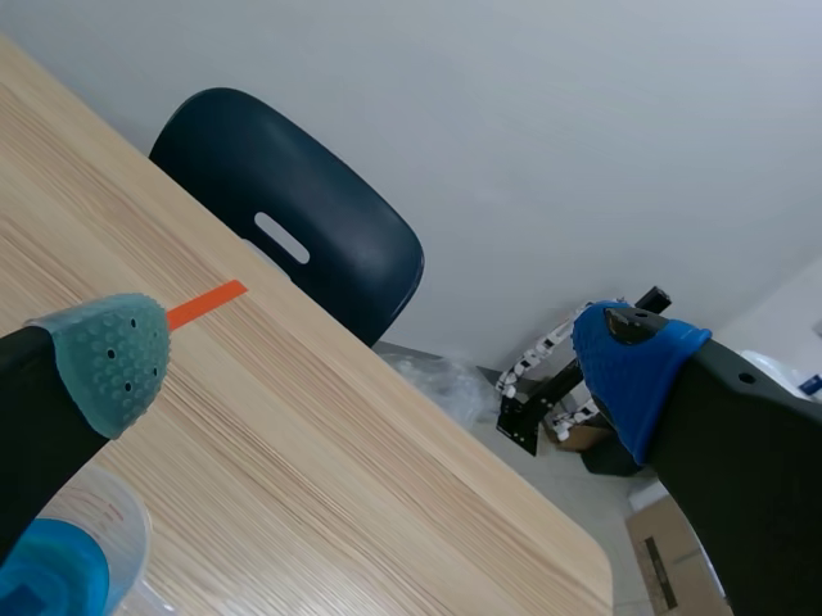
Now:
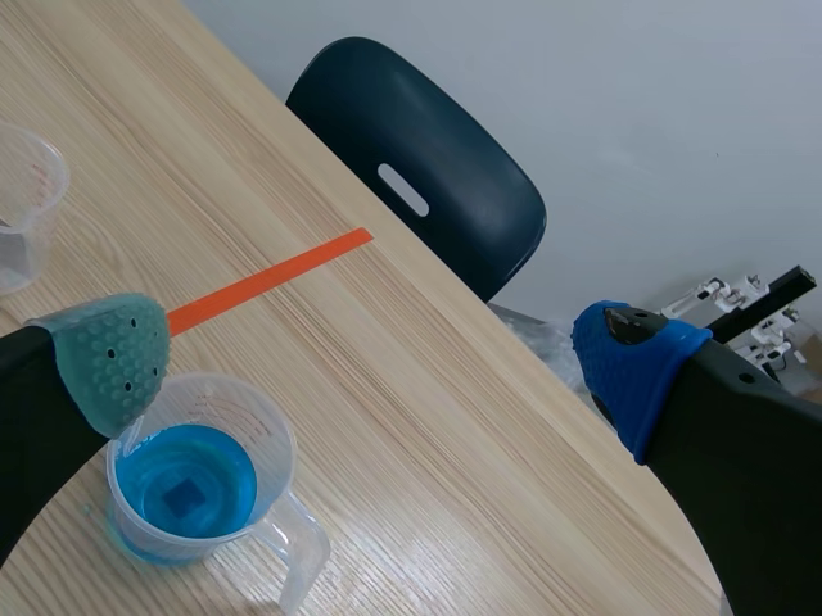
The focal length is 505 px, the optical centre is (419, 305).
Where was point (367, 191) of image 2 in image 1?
[240, 242]
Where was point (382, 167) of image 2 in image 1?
[258, 216]
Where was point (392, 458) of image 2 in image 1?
[274, 521]
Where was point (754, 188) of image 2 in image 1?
[613, 219]
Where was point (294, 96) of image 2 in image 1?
[158, 149]
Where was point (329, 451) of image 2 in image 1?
[202, 523]
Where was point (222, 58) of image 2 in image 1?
[72, 108]
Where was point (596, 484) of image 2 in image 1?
[489, 516]
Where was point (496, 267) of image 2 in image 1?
[380, 309]
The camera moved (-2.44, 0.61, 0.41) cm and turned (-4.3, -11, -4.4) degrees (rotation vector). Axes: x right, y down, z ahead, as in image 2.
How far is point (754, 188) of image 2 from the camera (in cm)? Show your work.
Same point in image 1: (613, 219)
Lens distortion: small
Corrected for the turn = (613, 219) rotated by (4.3, 11, 4.4) degrees = (748, 189)
Disparity in x = 748 - 754 = -6 px, too small to triangulate
Depth ≈ 136.7 cm
